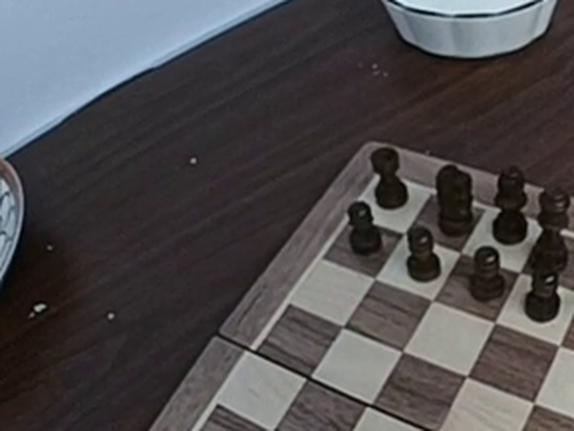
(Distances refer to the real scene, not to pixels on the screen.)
Between pixel column 114, row 177 and pixel column 253, row 94, the distance is 4.5 inches.
In the real scene, pixel column 457, row 201 and pixel column 267, row 255 are separated by 4.7 inches, point to point.
In this image, the depth of pixel column 267, row 255 is roughly 14.7 inches.
